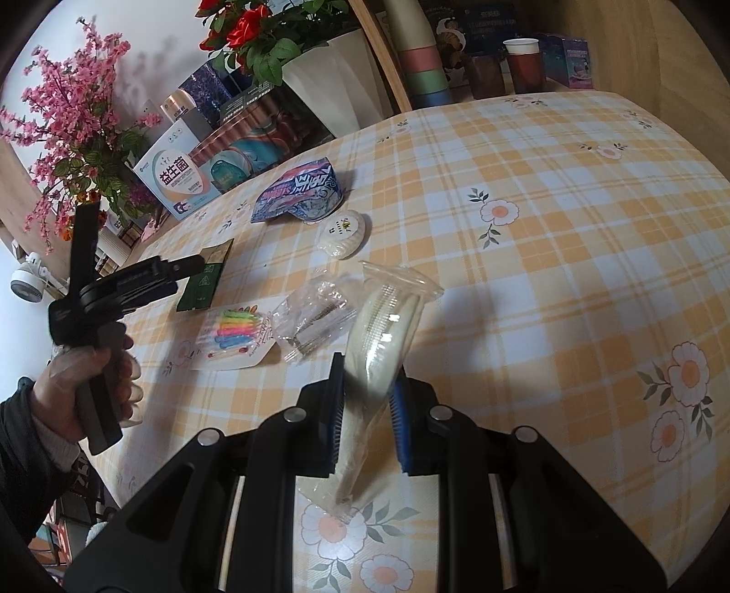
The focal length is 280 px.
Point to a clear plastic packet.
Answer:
(386, 329)

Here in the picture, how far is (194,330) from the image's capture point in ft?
0.843

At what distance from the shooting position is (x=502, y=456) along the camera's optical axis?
0.206 ft

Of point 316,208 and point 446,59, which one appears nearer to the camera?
point 316,208

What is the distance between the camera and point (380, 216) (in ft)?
0.781

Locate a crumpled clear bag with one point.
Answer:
(315, 319)

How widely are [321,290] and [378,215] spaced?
85 millimetres

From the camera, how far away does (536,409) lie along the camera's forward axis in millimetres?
107

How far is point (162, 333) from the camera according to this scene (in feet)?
0.948

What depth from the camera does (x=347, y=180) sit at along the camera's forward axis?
0.998 feet

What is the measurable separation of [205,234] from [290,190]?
211mm

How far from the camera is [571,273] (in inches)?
5.40

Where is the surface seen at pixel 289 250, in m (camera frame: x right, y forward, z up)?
(-0.074, 0.264, 0.040)

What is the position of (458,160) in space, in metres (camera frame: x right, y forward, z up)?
(0.092, 0.248, 0.132)

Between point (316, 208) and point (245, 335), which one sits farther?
point (316, 208)

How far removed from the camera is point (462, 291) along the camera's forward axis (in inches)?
6.44

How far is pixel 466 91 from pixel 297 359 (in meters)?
0.567

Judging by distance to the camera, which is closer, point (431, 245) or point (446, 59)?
point (431, 245)

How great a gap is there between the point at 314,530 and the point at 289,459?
96 millimetres
